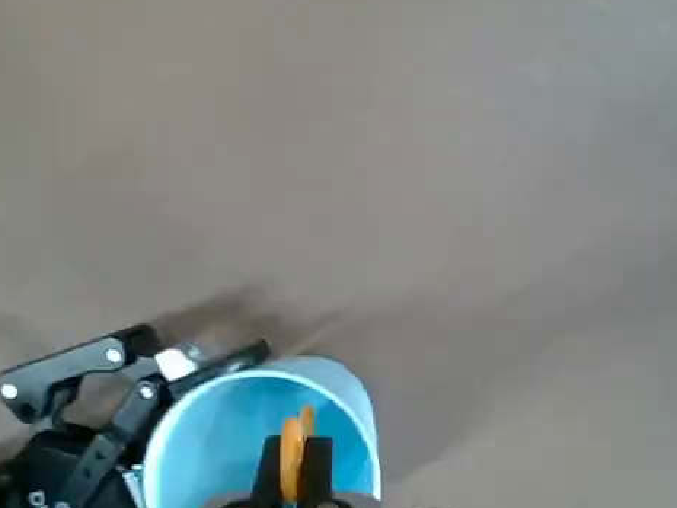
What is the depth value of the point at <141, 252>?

278 mm.

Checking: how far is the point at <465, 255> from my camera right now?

256 mm.

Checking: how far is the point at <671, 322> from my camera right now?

243 mm.

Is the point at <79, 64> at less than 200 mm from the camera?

No.

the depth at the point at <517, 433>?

251 mm.

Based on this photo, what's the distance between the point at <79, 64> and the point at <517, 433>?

277 mm.

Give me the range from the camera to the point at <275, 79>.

269 mm.

